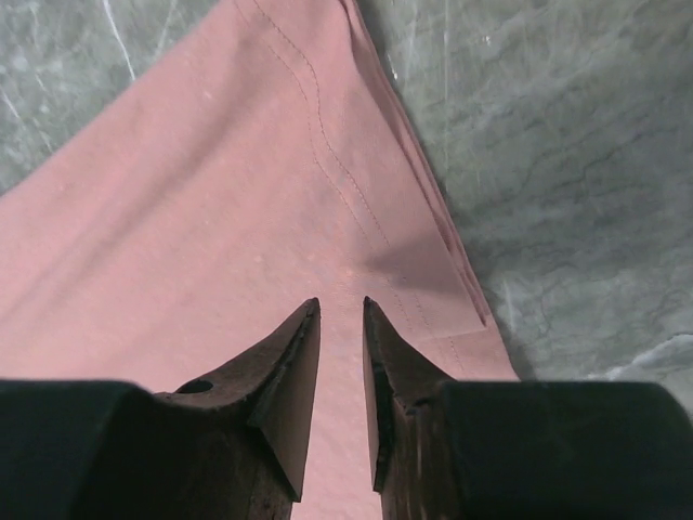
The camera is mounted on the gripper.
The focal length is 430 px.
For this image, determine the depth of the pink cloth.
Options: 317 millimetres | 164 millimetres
164 millimetres
